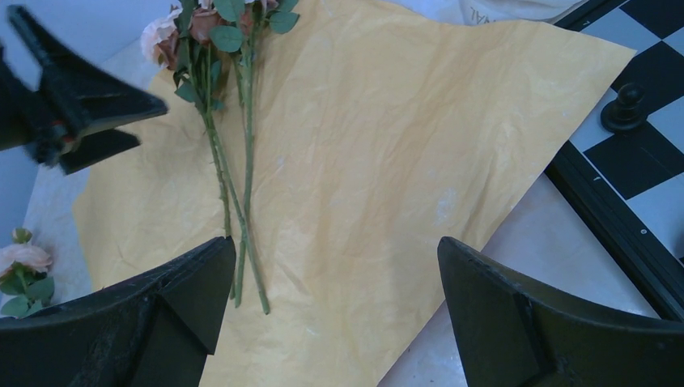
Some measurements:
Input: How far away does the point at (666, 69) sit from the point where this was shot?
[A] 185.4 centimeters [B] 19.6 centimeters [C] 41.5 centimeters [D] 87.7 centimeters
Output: B
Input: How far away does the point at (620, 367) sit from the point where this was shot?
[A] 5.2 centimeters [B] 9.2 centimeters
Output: A
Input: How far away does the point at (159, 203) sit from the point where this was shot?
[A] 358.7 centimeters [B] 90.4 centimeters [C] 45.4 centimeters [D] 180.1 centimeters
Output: C
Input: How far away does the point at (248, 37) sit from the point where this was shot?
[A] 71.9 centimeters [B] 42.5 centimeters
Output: B
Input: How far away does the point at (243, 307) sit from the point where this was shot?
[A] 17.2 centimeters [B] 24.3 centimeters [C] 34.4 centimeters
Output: C
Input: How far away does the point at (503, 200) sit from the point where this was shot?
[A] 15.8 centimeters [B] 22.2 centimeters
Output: B
